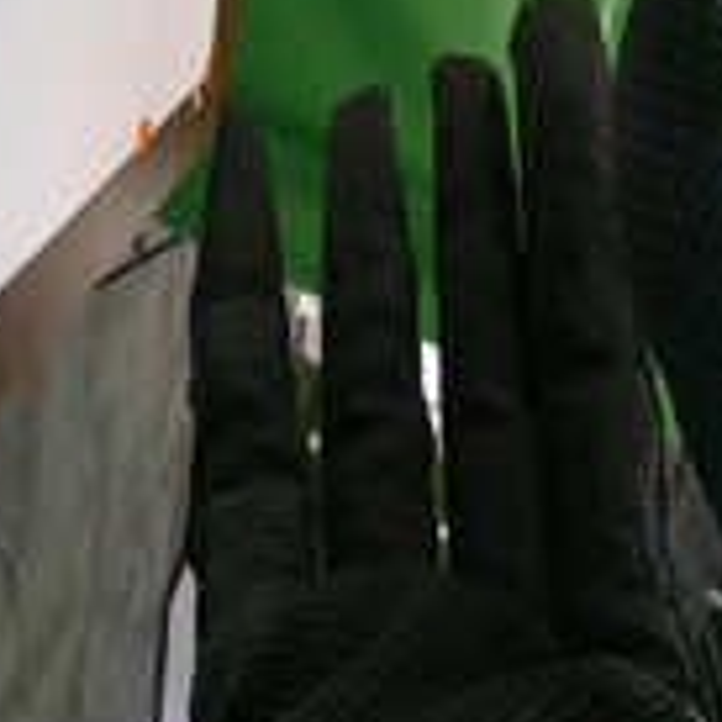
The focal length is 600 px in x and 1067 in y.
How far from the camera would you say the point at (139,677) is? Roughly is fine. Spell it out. Two hundred forty-nine centimetres
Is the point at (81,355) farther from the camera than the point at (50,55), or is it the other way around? The point at (81,355)
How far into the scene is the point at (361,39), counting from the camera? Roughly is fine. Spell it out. One hundred thirty-four centimetres
